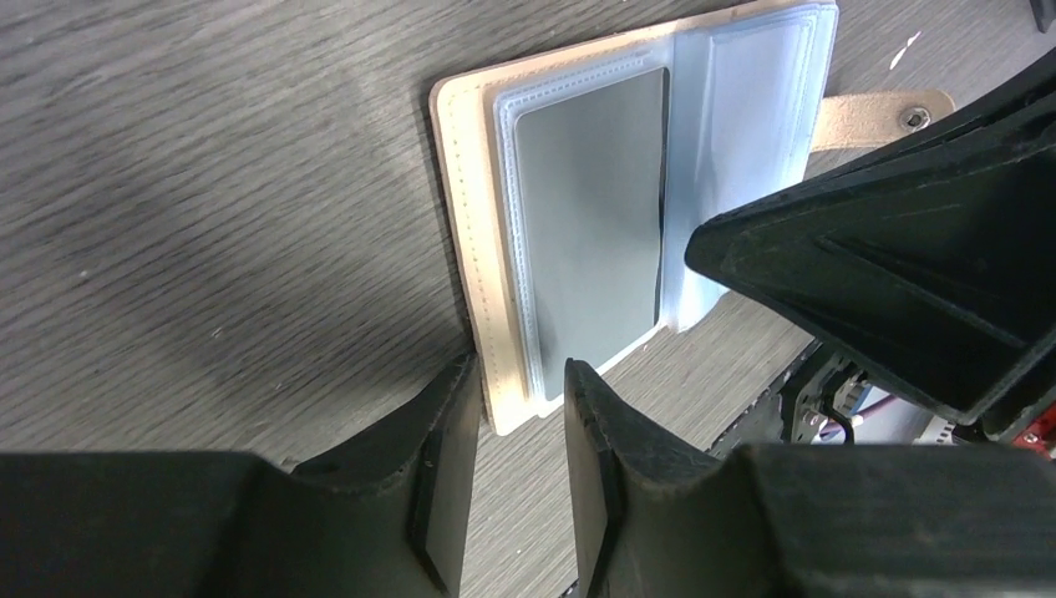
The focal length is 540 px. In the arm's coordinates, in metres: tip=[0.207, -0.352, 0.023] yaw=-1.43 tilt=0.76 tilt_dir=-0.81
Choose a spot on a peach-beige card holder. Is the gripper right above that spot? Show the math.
Peach-beige card holder: at (468, 162)
Spot straight below the gripper: (505, 358)
Gap right in the picture ≈ -0.010 m
Gap up in the picture ≈ 0.057 m
Picture right, in the arm's axes = (cos(yaw), sin(yaw)) = (cos(-1.43), sin(-1.43)) = (0.140, -0.990)
Picture up, in the arm's axes = (-sin(yaw), cos(yaw)) = (0.990, 0.140)
Move = gap right × picture right + gap up × picture up = -0.010 × (0.140, -0.990) + 0.057 × (0.990, 0.140) = (0.055, 0.018) m
Target = tip + move = (0.207, -0.352) + (0.055, 0.018) = (0.262, -0.334) m
Length of the move = √(0.055² + 0.018²) = 0.058 m
Lined up (within 0.02 m)? 0.058 ≥ 0.02, so no
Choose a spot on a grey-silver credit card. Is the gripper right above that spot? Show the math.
Grey-silver credit card: at (592, 224)
Spot straight below the gripper: (505, 358)
Gap right in the picture ≈ 0.030 m
Gap up in the picture ≈ 0.034 m
Picture right, in the arm's axes = (cos(yaw), sin(yaw)) = (cos(-1.43), sin(-1.43)) = (0.140, -0.990)
Picture up, in the arm's axes = (-sin(yaw), cos(yaw)) = (0.990, 0.140)
Move = gap right × picture right + gap up × picture up = 0.030 × (0.140, -0.990) + 0.034 × (0.990, 0.140) = (0.038, -0.025) m
Target = tip + move = (0.207, -0.352) + (0.038, -0.025) = (0.245, -0.377) m
Length of the move = √(0.038² + (-0.025)²) = 0.045 m
Lined up (within 0.02 m)? 0.045 ≥ 0.02, so no
